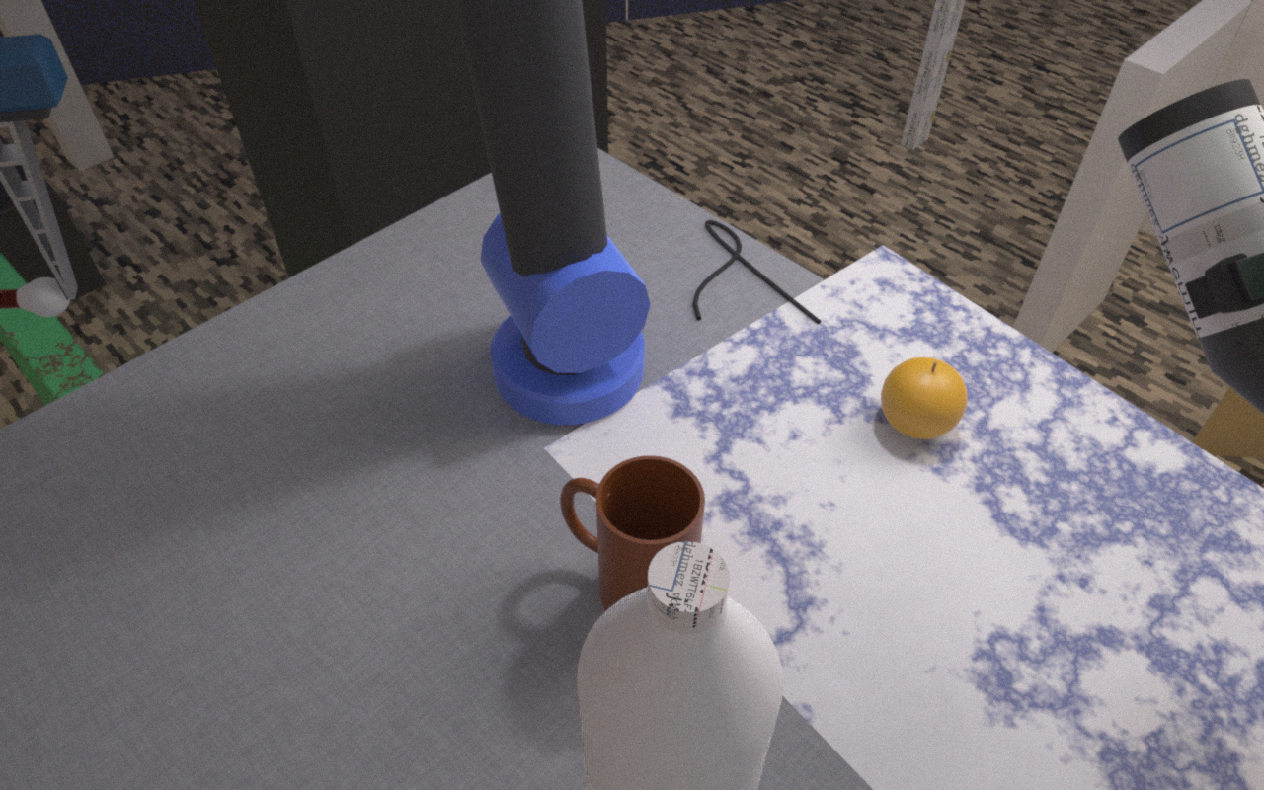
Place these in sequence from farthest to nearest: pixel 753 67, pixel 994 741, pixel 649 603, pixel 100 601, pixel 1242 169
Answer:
1. pixel 753 67
2. pixel 100 601
3. pixel 994 741
4. pixel 1242 169
5. pixel 649 603

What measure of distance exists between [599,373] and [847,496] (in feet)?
0.742

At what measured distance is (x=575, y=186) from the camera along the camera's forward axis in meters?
0.659

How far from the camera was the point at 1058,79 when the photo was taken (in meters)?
3.038

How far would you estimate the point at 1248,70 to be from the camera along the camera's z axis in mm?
2131

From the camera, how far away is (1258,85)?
2.133 m

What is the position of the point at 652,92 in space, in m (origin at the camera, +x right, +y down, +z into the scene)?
(0.064, -0.953, 2.975)

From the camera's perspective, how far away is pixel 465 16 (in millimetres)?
571

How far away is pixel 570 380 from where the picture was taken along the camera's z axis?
2.594 feet

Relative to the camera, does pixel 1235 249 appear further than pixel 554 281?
No

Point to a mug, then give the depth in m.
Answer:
[639,513], 0.678 m

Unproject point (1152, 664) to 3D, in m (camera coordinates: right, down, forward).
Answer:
(0.363, 0.187, 0.658)

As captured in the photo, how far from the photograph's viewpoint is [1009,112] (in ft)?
9.530

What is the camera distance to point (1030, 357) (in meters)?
0.860

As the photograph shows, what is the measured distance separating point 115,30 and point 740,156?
76.86 inches

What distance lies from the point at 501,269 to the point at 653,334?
0.185 m

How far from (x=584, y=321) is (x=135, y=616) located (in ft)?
1.279

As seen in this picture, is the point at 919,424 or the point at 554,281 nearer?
the point at 554,281
